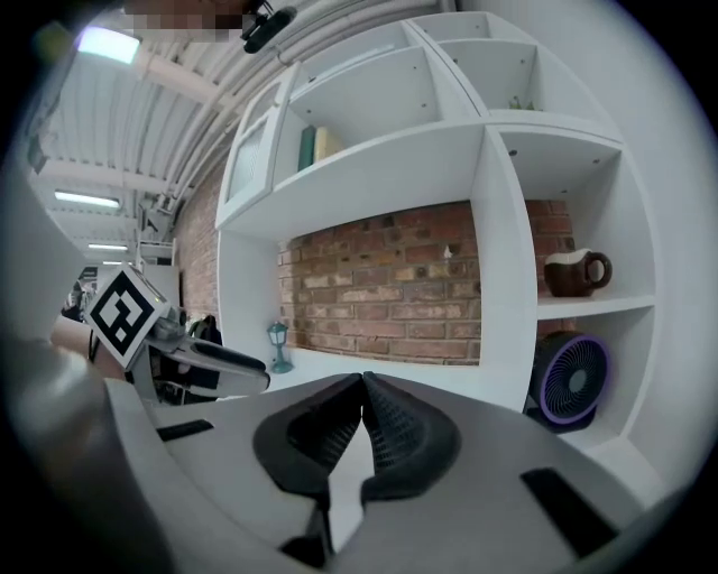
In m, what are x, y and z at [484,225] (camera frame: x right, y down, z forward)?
(0.249, -0.124, 0.289)

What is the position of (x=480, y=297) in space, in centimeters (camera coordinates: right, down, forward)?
(34.9, 3.1, 43.5)

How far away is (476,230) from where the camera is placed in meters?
0.352

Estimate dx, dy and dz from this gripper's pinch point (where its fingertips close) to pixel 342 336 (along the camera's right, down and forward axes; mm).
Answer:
(-63, 137, 521)

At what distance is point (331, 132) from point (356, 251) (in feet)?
1.299

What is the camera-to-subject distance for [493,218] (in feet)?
0.760

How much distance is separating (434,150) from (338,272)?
0.491 m

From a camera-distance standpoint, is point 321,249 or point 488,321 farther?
point 321,249

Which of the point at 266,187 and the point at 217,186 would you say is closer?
the point at 266,187

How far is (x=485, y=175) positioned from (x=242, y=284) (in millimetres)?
720

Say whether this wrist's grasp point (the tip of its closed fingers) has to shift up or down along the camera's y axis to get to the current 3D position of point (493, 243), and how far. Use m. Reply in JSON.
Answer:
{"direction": "up", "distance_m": 0.130}

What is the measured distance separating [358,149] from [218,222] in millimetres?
497

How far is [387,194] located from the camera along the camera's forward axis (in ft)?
1.221

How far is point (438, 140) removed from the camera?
20.1 cm

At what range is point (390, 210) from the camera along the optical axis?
1.496 ft

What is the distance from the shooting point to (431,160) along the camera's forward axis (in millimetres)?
250

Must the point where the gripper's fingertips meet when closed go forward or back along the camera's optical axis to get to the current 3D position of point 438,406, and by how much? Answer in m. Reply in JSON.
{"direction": "back", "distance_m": 0.047}

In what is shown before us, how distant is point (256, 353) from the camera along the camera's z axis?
1.806 feet

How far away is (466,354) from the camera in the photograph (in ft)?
1.471

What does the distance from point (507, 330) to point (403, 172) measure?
0.334 meters

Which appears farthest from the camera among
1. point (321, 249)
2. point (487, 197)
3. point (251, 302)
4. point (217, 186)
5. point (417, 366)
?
point (217, 186)

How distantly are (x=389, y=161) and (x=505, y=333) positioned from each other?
35.0 centimetres

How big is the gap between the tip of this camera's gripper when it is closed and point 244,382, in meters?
0.113

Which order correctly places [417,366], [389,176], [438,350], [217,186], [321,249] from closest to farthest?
[389,176]
[417,366]
[438,350]
[321,249]
[217,186]

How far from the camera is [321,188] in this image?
334mm

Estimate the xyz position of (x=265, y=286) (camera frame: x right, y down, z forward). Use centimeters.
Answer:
(-37.4, -0.2, 61.1)

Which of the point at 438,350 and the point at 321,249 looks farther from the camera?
the point at 321,249
